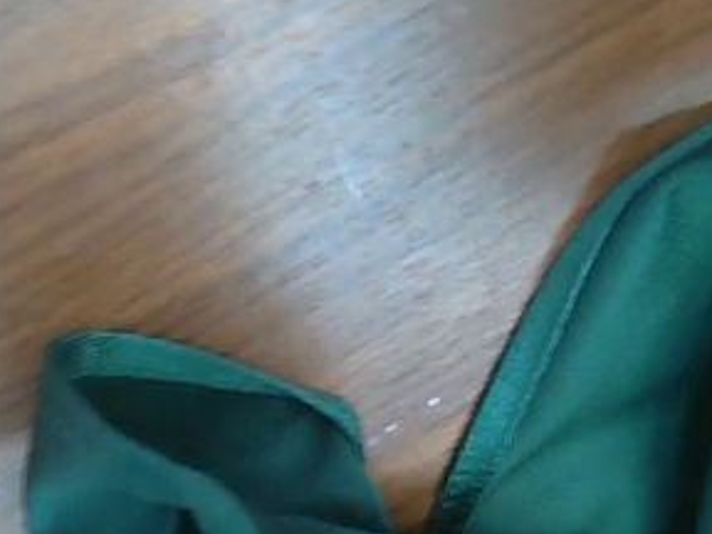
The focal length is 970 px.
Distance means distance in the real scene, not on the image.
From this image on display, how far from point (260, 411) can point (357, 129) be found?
0.054 meters

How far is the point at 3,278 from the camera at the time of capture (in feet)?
0.535

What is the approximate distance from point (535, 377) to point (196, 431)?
68mm

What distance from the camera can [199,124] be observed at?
166 mm

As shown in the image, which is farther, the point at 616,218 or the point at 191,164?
the point at 616,218

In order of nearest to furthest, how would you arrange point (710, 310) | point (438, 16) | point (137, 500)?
1. point (137, 500)
2. point (438, 16)
3. point (710, 310)

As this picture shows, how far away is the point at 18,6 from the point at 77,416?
2.53 inches

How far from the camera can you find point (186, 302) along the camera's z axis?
0.570 ft

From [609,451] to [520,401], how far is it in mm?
27

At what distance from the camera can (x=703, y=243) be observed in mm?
187

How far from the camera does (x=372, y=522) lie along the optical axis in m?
0.186

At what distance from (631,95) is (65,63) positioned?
4.04 inches

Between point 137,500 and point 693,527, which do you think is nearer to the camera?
point 137,500

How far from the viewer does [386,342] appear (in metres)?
0.188

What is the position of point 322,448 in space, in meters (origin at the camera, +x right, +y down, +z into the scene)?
(-0.006, 0.035, 0.182)

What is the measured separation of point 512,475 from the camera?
20.1cm

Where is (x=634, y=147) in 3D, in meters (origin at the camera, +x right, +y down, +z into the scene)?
(0.053, -0.022, 0.192)

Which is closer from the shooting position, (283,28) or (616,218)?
(283,28)

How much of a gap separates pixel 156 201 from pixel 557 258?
0.258 ft

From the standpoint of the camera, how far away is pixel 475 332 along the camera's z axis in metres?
0.193

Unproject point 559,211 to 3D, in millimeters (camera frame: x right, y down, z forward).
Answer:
(39, -10, 191)

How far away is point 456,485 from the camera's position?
0.199m

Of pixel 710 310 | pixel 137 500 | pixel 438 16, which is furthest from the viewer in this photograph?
pixel 710 310
